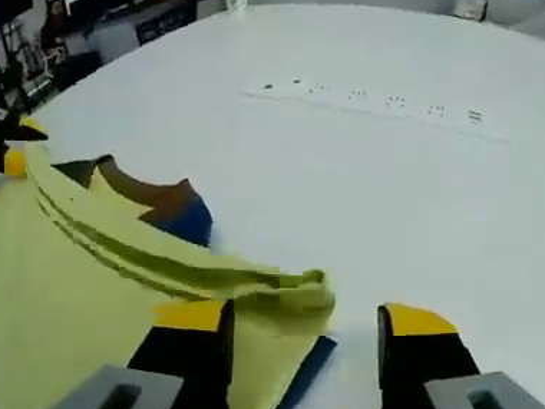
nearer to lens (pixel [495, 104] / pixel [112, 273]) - Pixel [112, 273]
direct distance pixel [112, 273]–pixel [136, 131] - 19.1cm
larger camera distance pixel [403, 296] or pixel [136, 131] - Pixel [136, 131]
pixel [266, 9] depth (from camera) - 72.4cm
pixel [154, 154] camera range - 26.9cm
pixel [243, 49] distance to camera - 46.0cm
